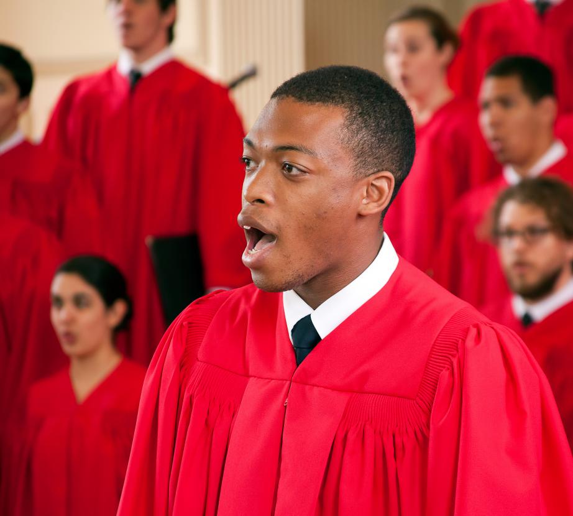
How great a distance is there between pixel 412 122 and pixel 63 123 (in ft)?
17.2

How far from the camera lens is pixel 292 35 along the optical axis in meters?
11.7

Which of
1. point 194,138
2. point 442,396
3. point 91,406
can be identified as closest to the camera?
point 442,396

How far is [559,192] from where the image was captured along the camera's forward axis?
692cm

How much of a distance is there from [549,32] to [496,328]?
615cm

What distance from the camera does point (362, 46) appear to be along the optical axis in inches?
508

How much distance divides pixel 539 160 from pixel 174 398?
488cm

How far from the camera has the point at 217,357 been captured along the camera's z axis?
332 cm

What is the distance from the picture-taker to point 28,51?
42.5 feet

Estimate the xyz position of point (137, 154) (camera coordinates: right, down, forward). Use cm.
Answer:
(-60, -42, 793)

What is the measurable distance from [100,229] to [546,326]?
7.31 ft

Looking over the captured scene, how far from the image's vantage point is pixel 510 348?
119 inches

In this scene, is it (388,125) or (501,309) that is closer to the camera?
(388,125)

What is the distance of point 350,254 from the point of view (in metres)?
3.16

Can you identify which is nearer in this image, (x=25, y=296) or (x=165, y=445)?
(x=165, y=445)

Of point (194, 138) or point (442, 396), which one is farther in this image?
point (194, 138)

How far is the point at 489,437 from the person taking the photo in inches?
113

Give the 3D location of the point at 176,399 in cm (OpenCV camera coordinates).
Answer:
(-19, 24, 333)

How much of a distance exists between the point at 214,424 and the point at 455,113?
5.74 meters

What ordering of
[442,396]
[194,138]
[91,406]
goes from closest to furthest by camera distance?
[442,396] → [91,406] → [194,138]

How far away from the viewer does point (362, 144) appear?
10.0ft

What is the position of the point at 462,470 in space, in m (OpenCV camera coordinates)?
(0.25, 0.31, 2.84)

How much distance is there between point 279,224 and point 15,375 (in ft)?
14.6
